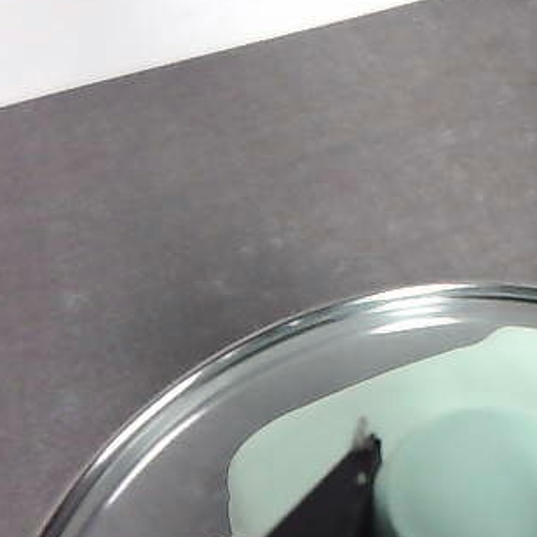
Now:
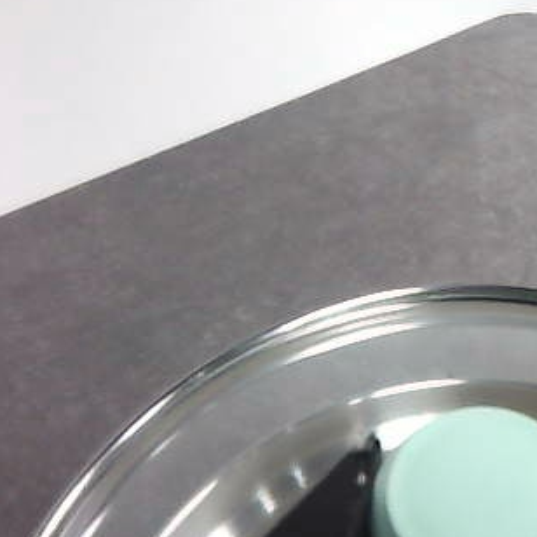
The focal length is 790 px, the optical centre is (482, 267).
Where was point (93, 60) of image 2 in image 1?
out of view
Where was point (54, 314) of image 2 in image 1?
[510, 70]
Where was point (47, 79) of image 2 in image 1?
out of view
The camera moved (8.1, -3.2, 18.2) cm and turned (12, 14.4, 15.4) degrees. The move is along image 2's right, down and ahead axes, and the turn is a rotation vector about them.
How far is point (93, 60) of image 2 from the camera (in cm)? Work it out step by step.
Match in image 1: out of view, so can't triangulate
Depth by eye ≈ 53.4 cm
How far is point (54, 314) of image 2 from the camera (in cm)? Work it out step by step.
Match in image 1: (510, 70)
Lens distortion: small
Without the rotation = (510, 70) rotated by (-12, -14.4, -15.4) degrees = (281, 262)
Shift in x = 281 - 54 = 227 px
Pixels from centre = 281 - 482 = -201 px
Depth = (focal length * move right - pixels from centre * move ahead) / shift = (790 * 8.1 - (-201) * 18.2) / 227 = (6399 - (-3658.2)) / 227 = 10057.2 / 227 = 44.3 cm
